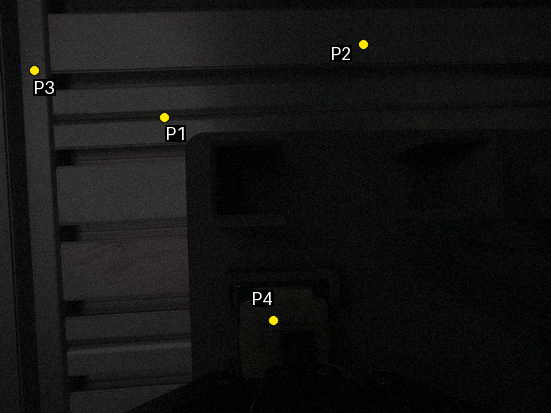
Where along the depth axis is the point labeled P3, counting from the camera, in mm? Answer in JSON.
{"value_mm": 176}
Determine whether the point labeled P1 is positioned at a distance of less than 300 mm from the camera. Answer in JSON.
{"value": true}
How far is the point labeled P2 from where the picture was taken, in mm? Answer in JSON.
{"value_mm": 185}
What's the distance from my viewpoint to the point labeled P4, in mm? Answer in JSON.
{"value_mm": 162}
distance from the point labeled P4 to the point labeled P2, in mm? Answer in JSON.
{"value_mm": 153}
